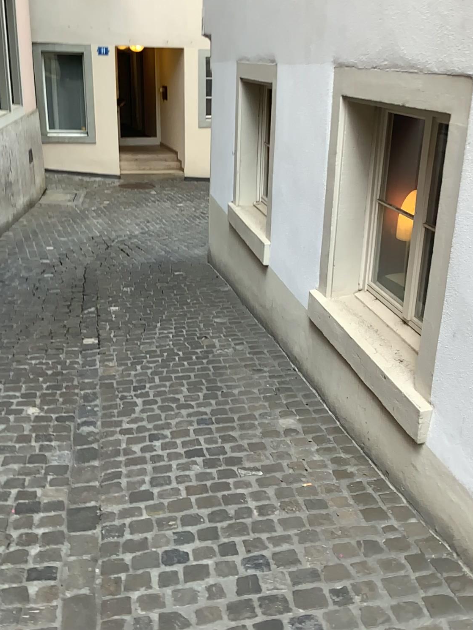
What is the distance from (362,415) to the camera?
3067mm

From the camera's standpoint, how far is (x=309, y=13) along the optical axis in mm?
3561

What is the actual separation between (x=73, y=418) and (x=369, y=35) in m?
2.28

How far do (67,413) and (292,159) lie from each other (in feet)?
6.37

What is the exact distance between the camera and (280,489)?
2.77 m

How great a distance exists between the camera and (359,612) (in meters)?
2.08

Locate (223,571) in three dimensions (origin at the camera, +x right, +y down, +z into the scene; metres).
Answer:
(-0.04, 0.85, 2.28)

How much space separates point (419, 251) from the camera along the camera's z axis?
123 inches

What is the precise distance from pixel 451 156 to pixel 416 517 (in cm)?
133

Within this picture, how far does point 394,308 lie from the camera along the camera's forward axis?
10.7ft

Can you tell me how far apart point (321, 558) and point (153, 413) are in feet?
4.61

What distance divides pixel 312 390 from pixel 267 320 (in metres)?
1.05

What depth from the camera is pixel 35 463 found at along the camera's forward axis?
2985mm

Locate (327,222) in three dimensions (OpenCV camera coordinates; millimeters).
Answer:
(468, -474, 3429)

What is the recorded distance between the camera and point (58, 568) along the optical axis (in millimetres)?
2313

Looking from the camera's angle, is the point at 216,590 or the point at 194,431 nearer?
the point at 216,590

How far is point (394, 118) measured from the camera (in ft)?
11.0

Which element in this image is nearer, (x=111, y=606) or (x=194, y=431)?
(x=111, y=606)

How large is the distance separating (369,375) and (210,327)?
1.94m

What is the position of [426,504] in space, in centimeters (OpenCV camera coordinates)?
(70, 70, 252)
